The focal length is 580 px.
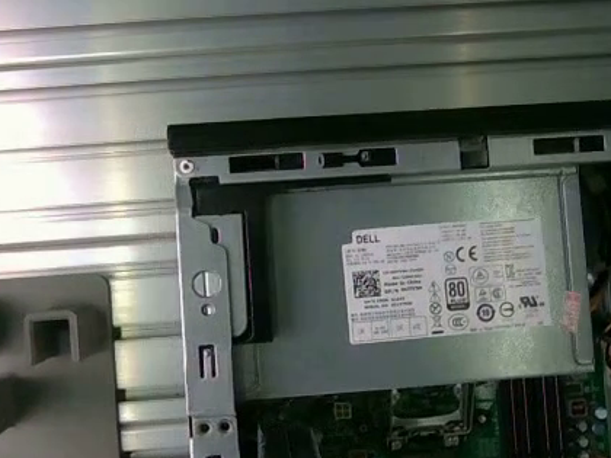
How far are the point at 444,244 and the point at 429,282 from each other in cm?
1.5

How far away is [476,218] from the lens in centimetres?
22.5

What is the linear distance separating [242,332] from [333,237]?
50 millimetres

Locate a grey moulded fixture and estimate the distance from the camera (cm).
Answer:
(9,412), 33.7 cm

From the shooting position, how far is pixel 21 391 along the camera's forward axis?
34.7 centimetres

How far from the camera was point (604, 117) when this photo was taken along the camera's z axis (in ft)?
0.728

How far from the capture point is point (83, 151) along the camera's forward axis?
36.3 cm

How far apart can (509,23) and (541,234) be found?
0.227 metres

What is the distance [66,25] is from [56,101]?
0.051 metres

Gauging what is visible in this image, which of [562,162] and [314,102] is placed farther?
[314,102]

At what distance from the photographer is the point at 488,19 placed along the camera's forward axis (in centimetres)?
39.8

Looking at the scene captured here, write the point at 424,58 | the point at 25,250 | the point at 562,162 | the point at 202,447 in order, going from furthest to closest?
the point at 424,58 > the point at 25,250 > the point at 562,162 > the point at 202,447

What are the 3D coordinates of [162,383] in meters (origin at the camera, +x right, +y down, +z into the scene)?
(-0.092, 0.099, 0.362)

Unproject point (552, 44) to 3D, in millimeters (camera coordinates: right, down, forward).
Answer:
(166, -125, 402)

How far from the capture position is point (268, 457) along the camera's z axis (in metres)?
0.139

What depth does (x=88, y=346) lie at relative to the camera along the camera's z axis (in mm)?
331

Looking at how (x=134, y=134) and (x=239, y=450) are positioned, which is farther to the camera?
(x=134, y=134)

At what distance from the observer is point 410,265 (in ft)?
0.726
